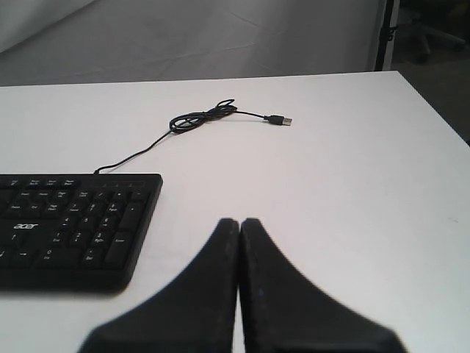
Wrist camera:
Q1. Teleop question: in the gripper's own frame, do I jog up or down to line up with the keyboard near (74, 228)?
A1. Down.

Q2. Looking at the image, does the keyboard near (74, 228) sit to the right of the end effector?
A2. Nope.

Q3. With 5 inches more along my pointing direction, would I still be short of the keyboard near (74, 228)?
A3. Yep.

